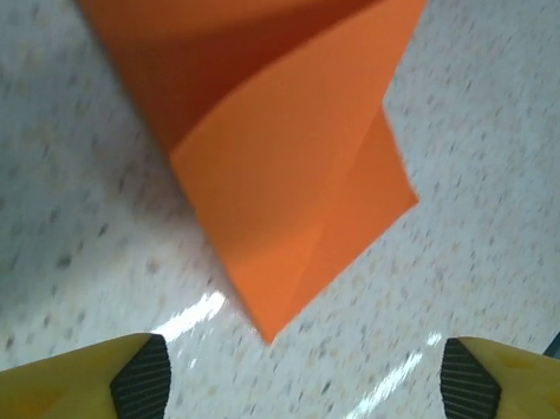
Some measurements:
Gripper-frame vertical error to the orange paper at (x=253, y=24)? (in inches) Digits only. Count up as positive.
2.2

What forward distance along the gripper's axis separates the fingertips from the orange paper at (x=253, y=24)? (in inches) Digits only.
2.6

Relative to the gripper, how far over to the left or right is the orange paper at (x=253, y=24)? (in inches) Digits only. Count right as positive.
-0.6

